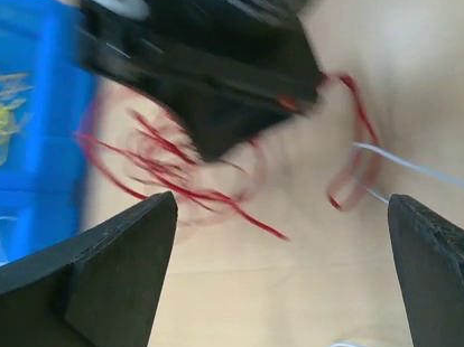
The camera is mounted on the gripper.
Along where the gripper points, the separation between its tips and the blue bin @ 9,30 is 0.243 meters.
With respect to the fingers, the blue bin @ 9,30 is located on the left.
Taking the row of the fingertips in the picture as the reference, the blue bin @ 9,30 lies above it.
